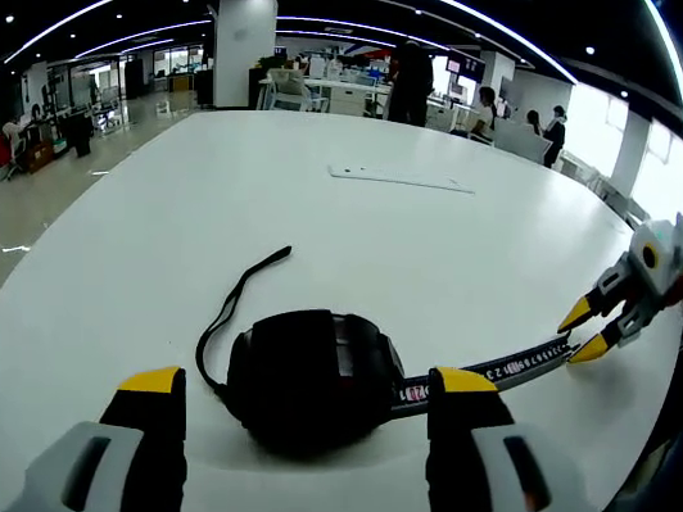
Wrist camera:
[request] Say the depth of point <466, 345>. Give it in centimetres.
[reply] 20.8cm, roughly.
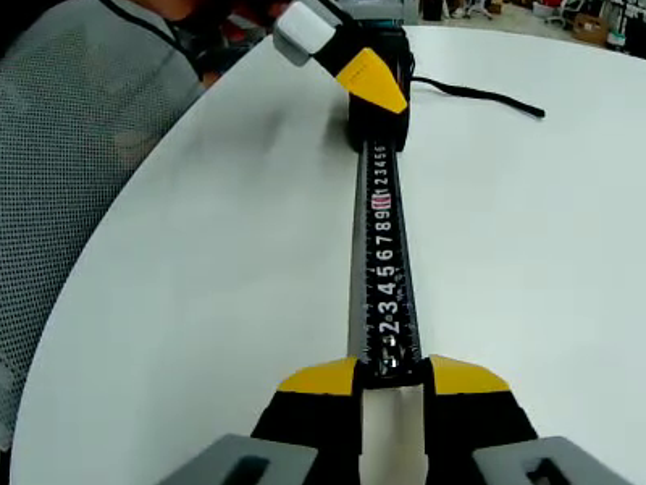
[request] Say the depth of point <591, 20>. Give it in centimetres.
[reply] 251.8cm, roughly.
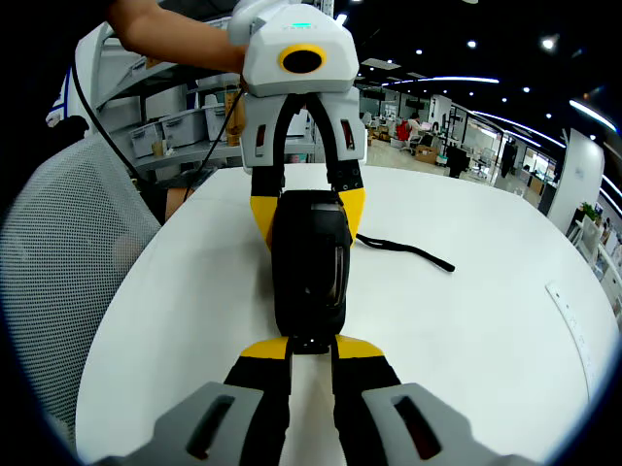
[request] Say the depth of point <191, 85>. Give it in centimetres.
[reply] 157.2cm, roughly.
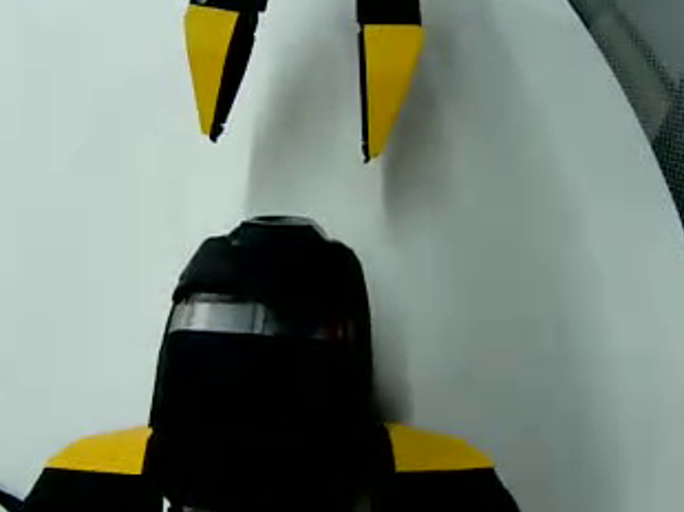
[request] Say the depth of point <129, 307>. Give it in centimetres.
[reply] 16.8cm, roughly.
